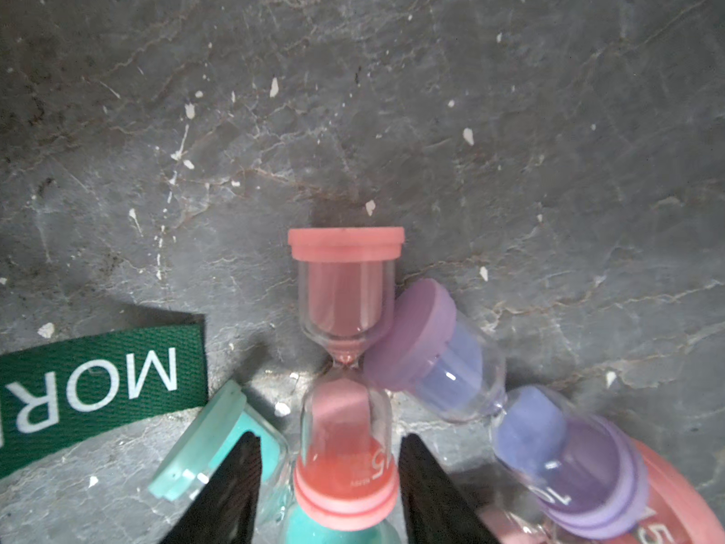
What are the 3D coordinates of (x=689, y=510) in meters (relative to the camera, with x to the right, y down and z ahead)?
(0.119, 0.081, 0.123)

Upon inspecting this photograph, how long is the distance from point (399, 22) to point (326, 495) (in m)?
0.17

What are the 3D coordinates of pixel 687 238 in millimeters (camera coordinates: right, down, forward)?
(146, -14, 152)

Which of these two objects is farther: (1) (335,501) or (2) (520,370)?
(2) (520,370)

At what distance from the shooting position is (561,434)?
0.427 feet

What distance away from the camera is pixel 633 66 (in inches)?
5.51

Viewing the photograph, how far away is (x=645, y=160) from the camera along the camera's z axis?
14.6 centimetres

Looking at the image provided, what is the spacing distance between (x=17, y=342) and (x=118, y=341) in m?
0.06

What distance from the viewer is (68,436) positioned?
0.10m

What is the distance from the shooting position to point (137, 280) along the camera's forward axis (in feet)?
0.42

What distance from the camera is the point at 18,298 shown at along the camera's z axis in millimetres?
123

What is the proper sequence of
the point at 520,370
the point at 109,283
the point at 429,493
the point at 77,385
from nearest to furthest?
the point at 429,493 < the point at 77,385 < the point at 109,283 < the point at 520,370

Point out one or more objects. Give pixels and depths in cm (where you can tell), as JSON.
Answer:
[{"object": "tabletop", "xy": [527, 142], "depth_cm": 13.9}, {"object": "pink hourglass", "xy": [346, 306]}, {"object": "purple hourglass", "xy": [456, 357], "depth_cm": 11.5}]

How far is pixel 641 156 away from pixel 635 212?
2.2cm

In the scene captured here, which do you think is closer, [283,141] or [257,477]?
[257,477]

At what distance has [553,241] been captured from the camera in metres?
0.15

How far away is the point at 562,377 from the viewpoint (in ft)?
0.51

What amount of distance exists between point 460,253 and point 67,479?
21.2 cm
